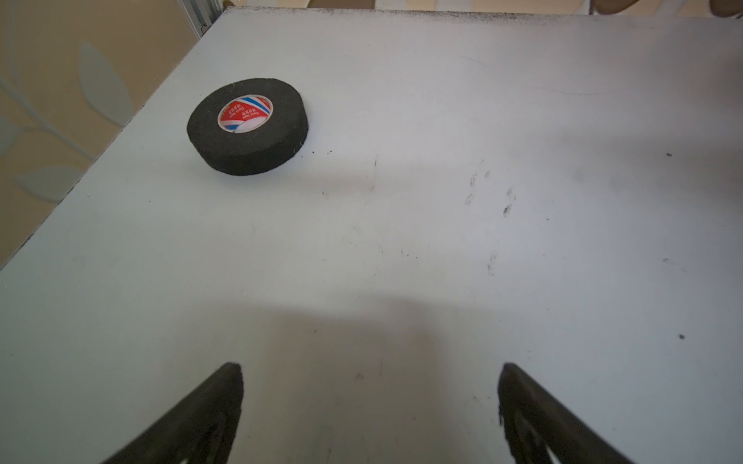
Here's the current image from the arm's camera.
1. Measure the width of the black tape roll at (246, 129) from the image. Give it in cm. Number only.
8.5
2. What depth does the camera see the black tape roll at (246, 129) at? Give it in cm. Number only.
19.4
